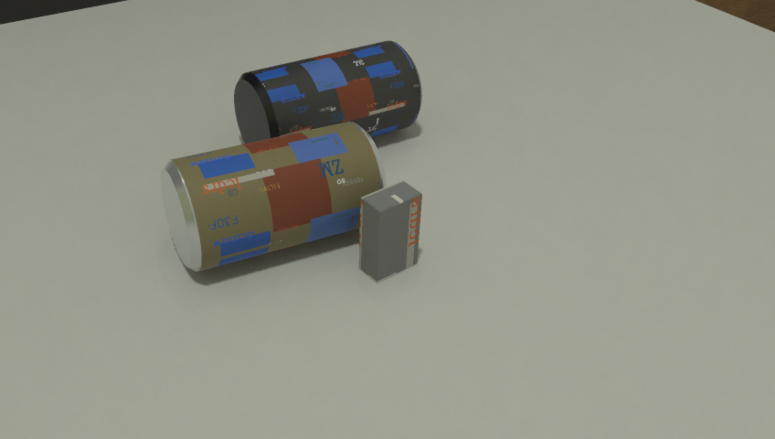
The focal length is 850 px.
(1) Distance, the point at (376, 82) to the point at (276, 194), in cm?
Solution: 15
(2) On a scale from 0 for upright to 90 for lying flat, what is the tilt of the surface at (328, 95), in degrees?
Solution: 38
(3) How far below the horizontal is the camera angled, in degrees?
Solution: 36
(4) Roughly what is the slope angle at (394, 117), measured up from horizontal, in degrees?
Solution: 78
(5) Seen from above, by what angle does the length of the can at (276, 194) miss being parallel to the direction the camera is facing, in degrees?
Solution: 61
